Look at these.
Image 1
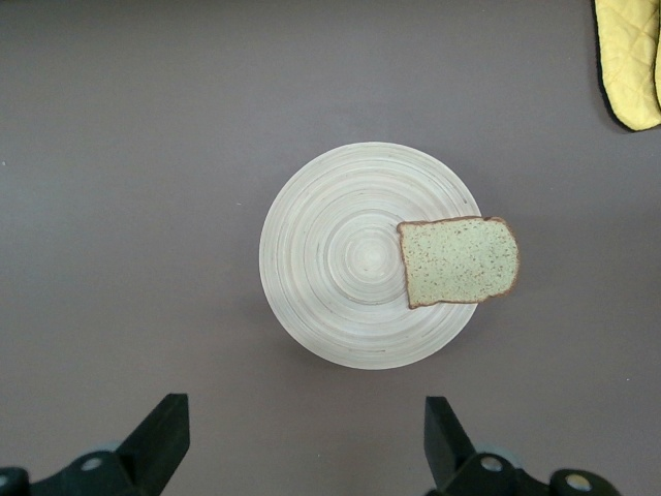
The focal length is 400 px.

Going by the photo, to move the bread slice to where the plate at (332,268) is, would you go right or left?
Left

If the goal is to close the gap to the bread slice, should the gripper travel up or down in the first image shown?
Up

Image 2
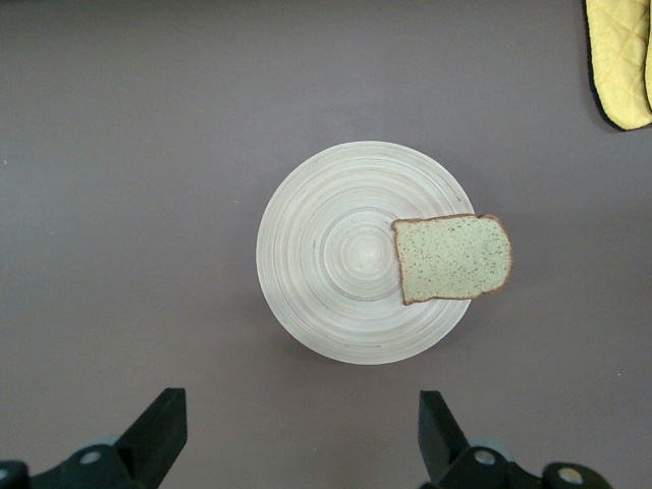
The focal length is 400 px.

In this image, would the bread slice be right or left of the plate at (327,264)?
Right

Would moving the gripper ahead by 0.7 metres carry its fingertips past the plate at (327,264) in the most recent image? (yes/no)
Yes

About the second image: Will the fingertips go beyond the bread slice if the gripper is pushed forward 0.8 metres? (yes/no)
Yes

